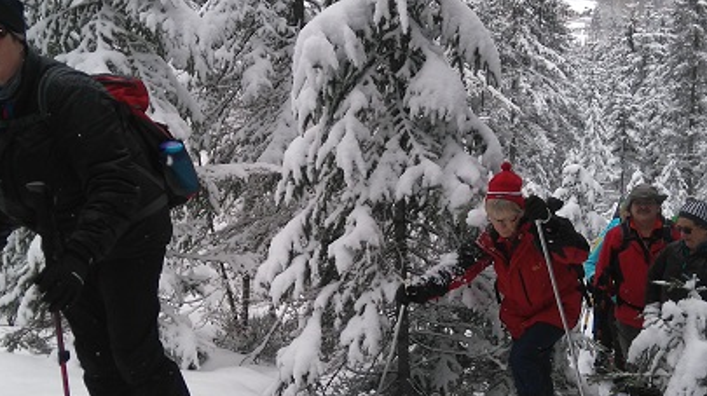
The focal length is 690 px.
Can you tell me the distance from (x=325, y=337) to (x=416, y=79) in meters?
3.01

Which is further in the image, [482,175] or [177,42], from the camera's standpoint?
[177,42]

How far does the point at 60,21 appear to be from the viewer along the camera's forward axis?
9533 mm

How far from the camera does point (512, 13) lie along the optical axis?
25.4 metres

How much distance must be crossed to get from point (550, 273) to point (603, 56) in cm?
5736

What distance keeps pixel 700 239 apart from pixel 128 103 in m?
5.45

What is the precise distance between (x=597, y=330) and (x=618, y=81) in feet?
130

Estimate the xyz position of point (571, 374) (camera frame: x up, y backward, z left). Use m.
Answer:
(-1.93, -7.28, -2.39)

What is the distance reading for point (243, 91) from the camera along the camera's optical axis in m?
11.8

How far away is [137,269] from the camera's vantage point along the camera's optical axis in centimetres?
369

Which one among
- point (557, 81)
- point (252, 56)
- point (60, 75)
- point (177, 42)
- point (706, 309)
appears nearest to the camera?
point (60, 75)

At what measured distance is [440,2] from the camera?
7072 millimetres

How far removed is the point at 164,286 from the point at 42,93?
6.19m

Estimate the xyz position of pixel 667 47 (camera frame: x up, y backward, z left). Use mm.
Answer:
(7952, -36093, -16747)

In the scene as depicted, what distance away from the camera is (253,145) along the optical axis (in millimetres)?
12326

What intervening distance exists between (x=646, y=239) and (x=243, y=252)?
664 cm

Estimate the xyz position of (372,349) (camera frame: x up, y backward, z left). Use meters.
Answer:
(-1.55, -6.93, -0.20)

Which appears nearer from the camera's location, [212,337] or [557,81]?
[212,337]

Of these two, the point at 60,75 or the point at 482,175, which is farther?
the point at 482,175

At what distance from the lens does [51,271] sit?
3.11 meters

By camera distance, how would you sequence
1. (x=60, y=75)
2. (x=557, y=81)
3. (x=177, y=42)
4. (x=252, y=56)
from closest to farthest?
(x=60, y=75)
(x=177, y=42)
(x=252, y=56)
(x=557, y=81)

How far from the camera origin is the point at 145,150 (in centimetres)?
374

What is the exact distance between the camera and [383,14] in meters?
6.62
